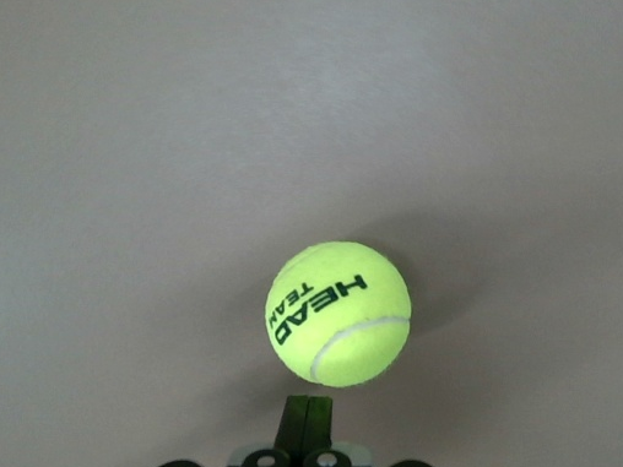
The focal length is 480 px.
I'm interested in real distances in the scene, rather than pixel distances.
Q: The spot at (434,168) is how far from the spot at (471,433)?
A: 14.7 cm
Q: The spot at (353,148) nearer to the lens than the spot at (312,435)? True or false?
A: False
Q: What is the depth value of the spot at (473,459)?
A: 25.4 cm
Q: From this vantage point, how far off is the spot at (471,433)?
A: 25.3 cm
